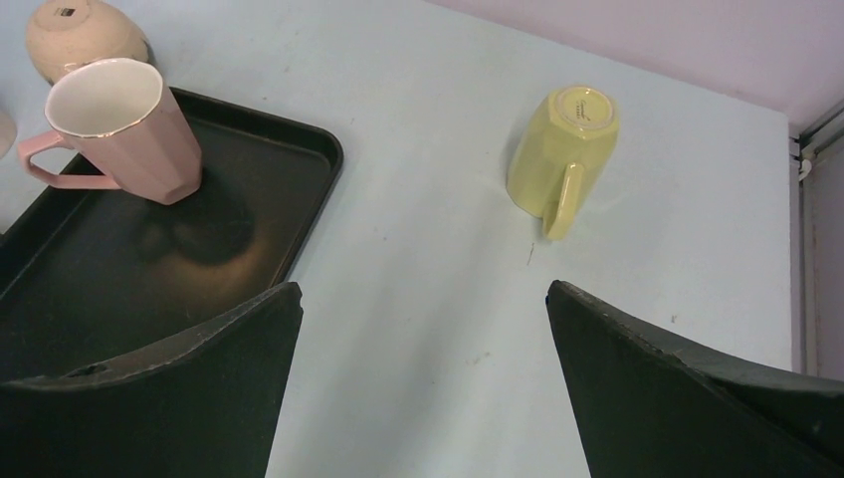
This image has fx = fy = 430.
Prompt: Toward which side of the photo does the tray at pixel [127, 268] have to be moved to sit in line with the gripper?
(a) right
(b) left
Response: a

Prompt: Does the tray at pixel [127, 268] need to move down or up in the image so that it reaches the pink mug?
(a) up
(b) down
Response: a

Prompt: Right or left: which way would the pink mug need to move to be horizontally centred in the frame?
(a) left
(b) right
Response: b

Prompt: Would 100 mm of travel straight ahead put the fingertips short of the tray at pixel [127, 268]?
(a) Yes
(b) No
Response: a

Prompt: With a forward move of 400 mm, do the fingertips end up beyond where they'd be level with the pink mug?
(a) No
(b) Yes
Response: b

